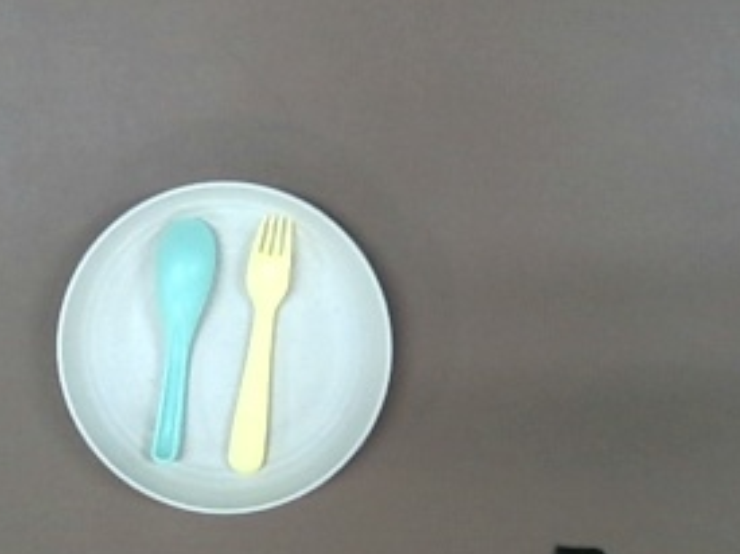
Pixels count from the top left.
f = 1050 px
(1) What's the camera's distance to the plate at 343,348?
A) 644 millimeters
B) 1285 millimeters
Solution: A
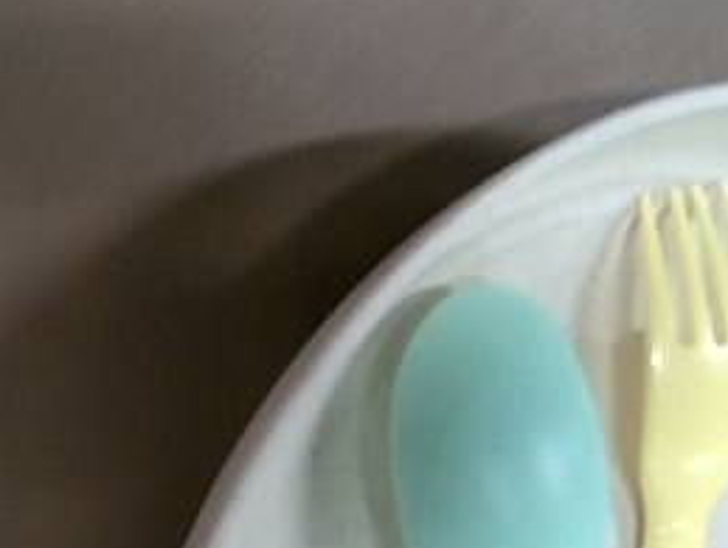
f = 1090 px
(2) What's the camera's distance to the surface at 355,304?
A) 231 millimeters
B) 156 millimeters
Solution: B
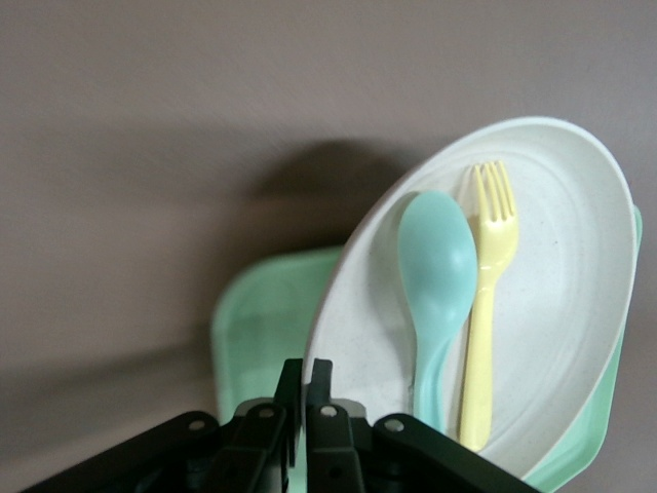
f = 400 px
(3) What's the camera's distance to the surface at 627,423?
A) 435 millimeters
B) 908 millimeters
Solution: A
